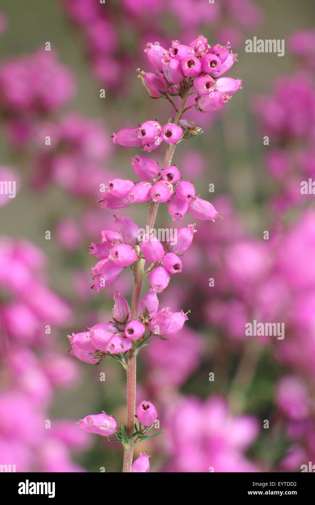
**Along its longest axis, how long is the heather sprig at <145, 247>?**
Around 7.2cm, longest side.

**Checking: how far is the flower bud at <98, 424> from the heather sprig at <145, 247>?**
Straight line: 3.0cm.

